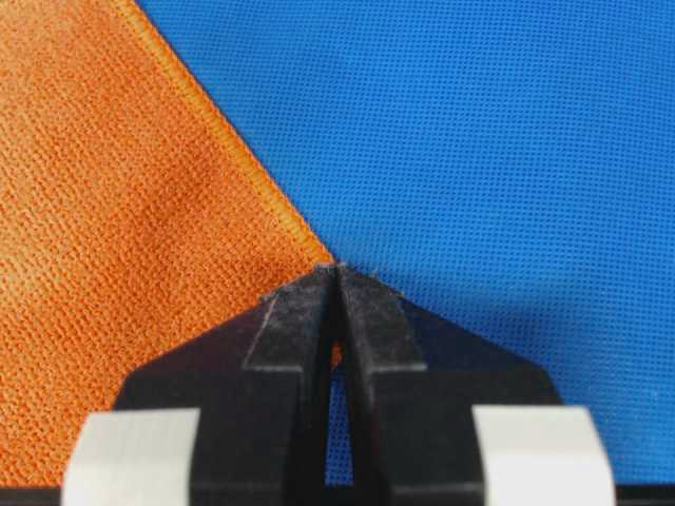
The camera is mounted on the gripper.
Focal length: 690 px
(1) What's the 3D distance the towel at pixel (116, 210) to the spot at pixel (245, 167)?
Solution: roughly 3.4 centimetres
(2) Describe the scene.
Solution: An orange textured cloth with a stitched edge lies over a blue textured surface. Dark gripper fingers with pale patches reach in from the bottom, their tips meeting near the edge of the orange cloth.
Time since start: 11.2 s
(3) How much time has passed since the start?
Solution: 11.2 seconds
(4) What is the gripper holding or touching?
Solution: Its closed fingertips are at the edge of the orange cloth, and appear to be pinching or touching it.
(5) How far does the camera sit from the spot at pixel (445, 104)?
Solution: roughly 17.7 centimetres
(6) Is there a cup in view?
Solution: No, there is no cup in view.
